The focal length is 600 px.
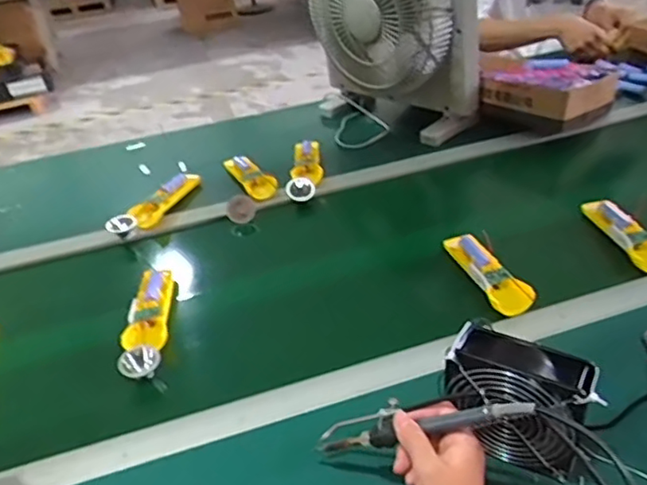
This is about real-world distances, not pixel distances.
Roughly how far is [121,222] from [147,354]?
31.5cm

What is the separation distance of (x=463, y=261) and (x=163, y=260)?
0.464 metres

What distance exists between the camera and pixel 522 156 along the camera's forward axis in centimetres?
102.5

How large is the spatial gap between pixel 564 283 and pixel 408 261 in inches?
12.19

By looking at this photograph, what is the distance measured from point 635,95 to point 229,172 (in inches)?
29.76

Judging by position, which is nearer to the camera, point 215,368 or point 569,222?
point 215,368

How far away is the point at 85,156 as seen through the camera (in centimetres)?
127.1

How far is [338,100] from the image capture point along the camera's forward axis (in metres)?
1.282

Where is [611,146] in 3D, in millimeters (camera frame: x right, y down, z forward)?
(509, -170, 1046)

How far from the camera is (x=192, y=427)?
63.5 cm

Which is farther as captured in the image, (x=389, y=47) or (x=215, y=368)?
(x=389, y=47)

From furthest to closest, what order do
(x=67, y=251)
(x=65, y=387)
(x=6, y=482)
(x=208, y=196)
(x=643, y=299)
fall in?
(x=208, y=196) > (x=67, y=251) > (x=65, y=387) > (x=643, y=299) > (x=6, y=482)

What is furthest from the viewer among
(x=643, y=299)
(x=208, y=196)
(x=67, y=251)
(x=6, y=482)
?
(x=208, y=196)

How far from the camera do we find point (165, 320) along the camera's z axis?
752mm

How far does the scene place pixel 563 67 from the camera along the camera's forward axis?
1.060 meters

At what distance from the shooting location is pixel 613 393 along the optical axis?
0.696 metres

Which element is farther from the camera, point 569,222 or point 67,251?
point 67,251

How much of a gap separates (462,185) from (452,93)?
0.166 metres

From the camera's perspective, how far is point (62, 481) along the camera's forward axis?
59.8 centimetres

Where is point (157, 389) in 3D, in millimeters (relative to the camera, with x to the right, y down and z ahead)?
(-196, 174, 721)

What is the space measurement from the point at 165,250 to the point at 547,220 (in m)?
0.694

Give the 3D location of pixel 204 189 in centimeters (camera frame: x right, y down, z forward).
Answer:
(-21.5, -9.6, 109.6)

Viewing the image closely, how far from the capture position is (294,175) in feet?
3.375
